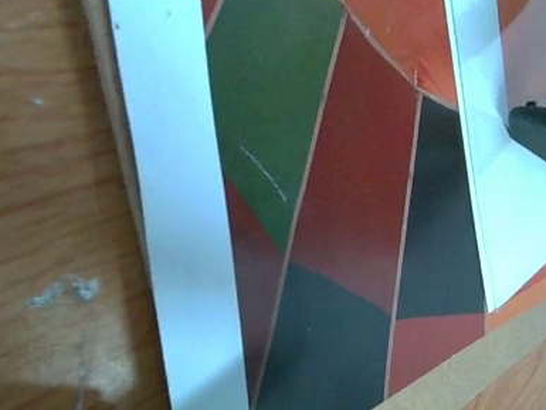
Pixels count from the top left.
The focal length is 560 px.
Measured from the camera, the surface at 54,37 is 8.3 centimeters away.
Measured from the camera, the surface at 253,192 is 10.4 centimeters away.
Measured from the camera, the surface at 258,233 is 10.5 centimeters away.
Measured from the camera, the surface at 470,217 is 15.1 centimeters away.
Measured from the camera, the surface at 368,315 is 12.7 centimeters away.
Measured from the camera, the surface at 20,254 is 8.1 centimeters away.
